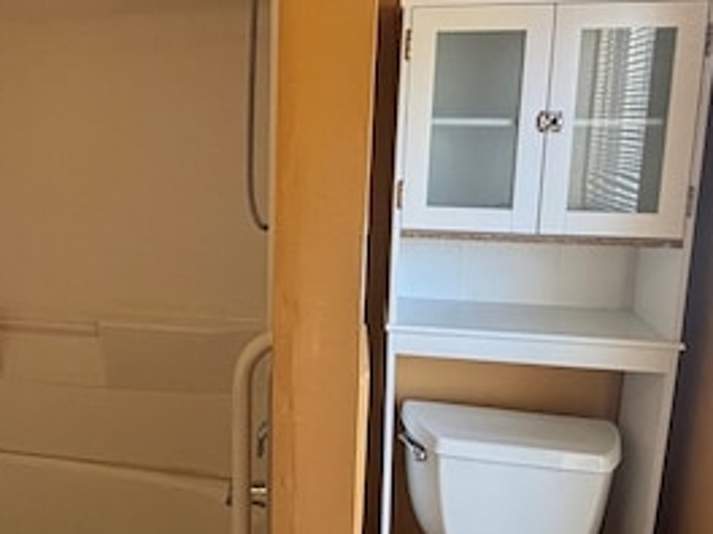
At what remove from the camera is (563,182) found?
1690mm

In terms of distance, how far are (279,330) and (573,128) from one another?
91 centimetres

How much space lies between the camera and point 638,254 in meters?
1.92

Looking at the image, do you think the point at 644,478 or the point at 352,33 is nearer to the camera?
the point at 352,33

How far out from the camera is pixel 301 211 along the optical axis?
3.38 ft

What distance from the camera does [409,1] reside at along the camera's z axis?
5.20 feet

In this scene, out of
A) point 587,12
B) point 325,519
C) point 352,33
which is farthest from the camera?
point 587,12

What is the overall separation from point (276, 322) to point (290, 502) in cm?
30

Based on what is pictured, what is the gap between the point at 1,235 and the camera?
6.50 feet

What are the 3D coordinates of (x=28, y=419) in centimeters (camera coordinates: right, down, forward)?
(-103, 48, 211)

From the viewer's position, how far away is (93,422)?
211 cm

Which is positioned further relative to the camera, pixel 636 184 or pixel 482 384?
pixel 482 384

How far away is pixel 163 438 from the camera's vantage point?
2.11 metres

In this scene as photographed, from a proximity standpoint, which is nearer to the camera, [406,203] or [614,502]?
[406,203]

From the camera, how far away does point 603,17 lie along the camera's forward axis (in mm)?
1596

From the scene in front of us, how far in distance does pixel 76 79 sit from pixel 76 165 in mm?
248

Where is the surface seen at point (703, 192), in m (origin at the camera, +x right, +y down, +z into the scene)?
(0.73, -0.17, 1.77)

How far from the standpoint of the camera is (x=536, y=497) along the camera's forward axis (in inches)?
71.4

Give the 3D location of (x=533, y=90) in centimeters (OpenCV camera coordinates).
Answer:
(36, -39, 164)

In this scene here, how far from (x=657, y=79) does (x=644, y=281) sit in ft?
1.63

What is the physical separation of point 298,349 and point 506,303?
970 millimetres

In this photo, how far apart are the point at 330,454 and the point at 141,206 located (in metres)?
1.11

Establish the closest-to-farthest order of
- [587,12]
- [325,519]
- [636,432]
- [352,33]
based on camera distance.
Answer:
[352,33], [325,519], [587,12], [636,432]
